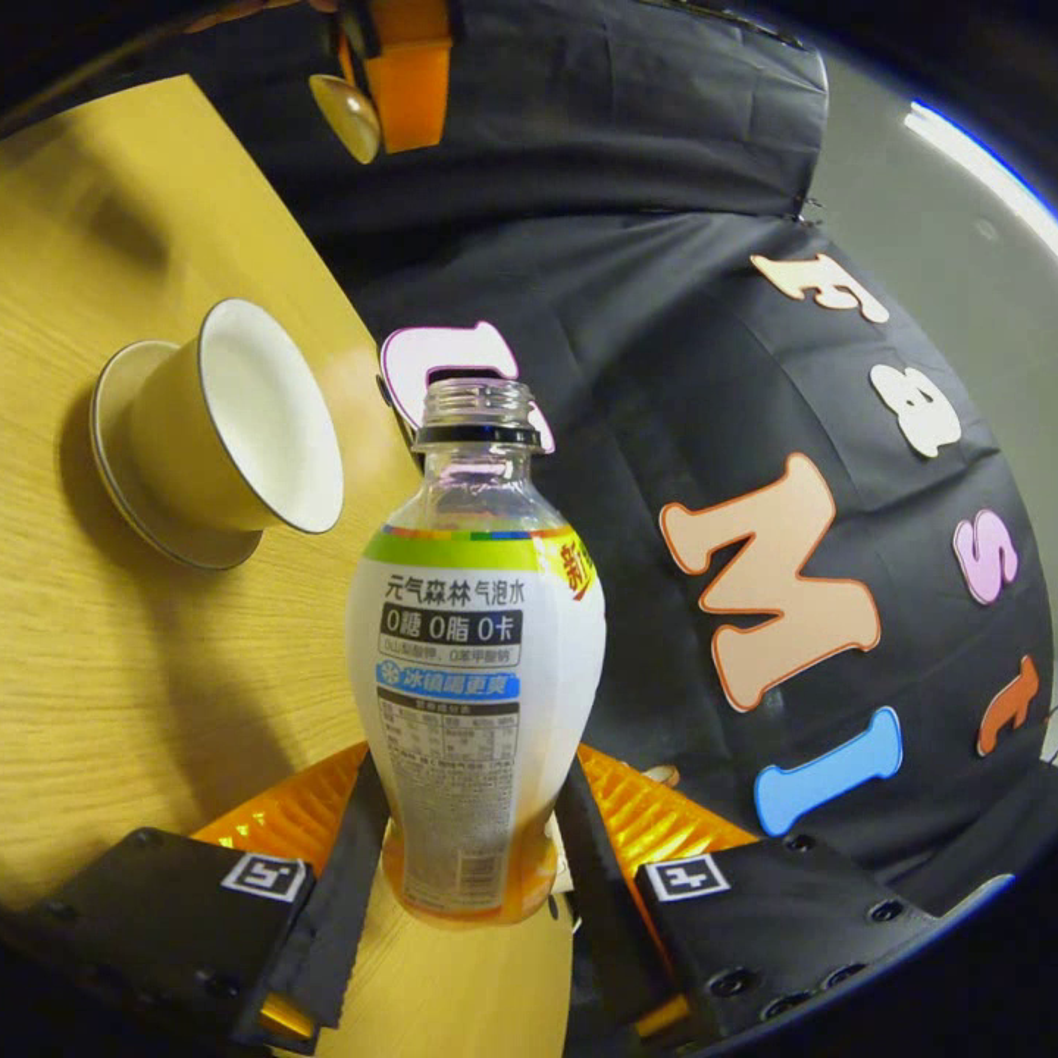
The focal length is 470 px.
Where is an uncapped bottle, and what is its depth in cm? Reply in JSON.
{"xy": [472, 661], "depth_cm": 8.8}
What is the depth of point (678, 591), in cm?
68.9
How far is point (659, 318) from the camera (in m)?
0.808
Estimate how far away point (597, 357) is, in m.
0.816
